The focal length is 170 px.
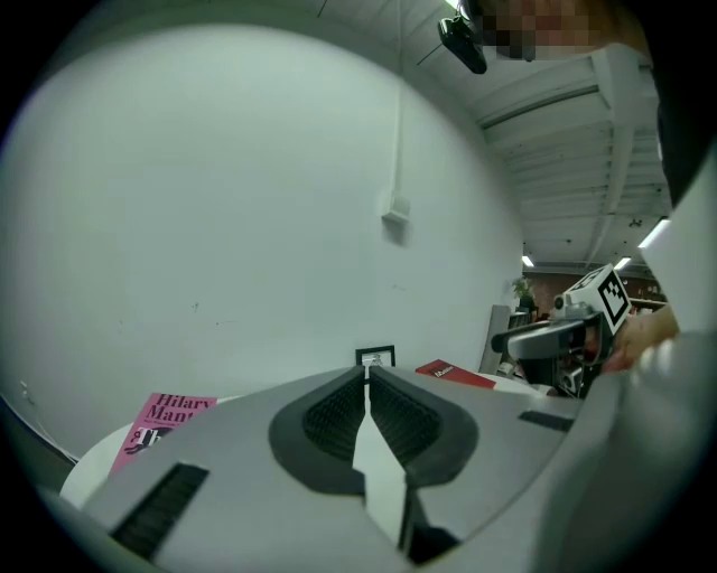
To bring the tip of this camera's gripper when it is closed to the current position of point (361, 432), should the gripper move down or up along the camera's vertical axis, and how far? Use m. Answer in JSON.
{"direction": "down", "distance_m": 0.267}

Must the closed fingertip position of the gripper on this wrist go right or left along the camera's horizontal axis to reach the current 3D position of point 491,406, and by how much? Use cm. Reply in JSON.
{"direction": "right", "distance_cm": 4.2}

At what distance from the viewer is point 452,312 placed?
0.759 meters

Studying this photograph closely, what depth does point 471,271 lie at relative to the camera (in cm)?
83.0

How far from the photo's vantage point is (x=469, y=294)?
0.840 metres

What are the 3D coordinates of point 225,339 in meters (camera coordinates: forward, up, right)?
(0.342, -0.135, -0.332)

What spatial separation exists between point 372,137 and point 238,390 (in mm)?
906

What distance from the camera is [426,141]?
2.041 feet

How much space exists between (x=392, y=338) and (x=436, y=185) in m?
0.684

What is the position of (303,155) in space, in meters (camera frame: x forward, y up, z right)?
(0.395, 0.369, -0.162)

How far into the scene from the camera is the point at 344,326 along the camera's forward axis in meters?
0.494

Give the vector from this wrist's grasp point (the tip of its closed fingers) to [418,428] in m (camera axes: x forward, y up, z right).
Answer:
(-0.052, -0.008, 0.017)

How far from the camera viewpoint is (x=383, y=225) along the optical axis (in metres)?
0.536

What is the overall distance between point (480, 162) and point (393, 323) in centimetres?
130.1

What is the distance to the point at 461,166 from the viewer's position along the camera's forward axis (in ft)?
2.511

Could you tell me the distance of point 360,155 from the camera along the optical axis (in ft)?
1.562

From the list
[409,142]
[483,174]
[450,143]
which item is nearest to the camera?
[409,142]

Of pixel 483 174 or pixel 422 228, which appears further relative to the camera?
pixel 483 174

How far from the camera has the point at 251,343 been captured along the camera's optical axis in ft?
1.225

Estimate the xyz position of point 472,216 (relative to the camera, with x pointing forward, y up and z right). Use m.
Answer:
(0.819, 0.391, 0.633)

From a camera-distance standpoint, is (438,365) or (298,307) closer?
(298,307)

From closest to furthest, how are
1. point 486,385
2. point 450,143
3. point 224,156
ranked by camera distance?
point 224,156
point 486,385
point 450,143

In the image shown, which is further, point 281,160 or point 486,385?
point 486,385

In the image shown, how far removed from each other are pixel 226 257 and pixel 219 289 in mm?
77

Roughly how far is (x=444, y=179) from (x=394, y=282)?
0.585 meters

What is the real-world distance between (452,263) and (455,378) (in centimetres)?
49.8

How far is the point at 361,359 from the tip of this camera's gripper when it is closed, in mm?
434
